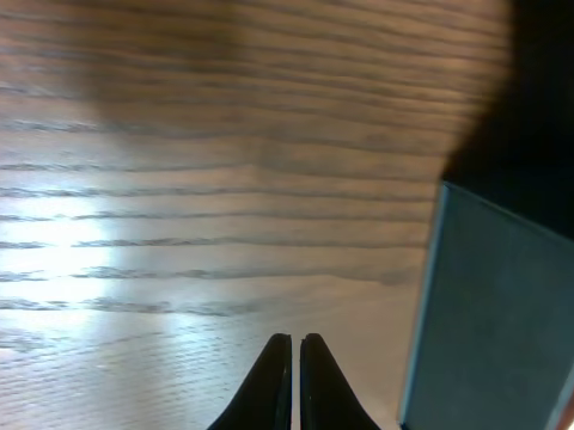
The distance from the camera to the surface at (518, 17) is 0.161 meters.
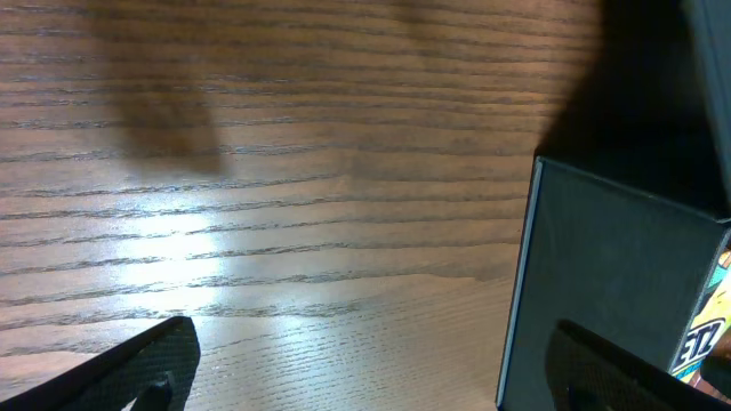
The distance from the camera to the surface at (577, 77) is 0.171 meters.
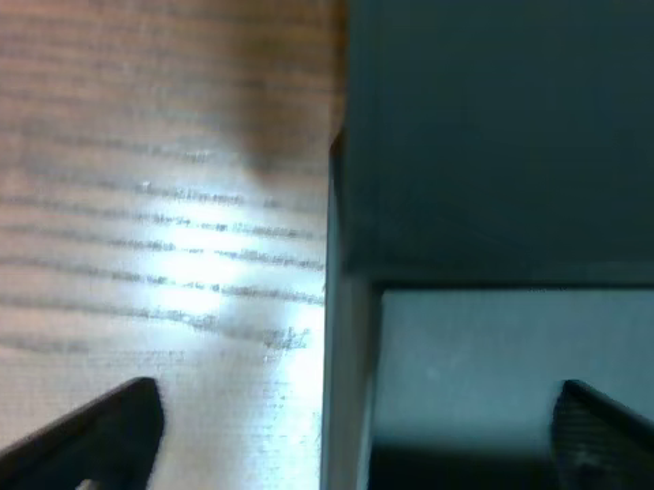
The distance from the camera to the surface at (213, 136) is 0.134 meters.
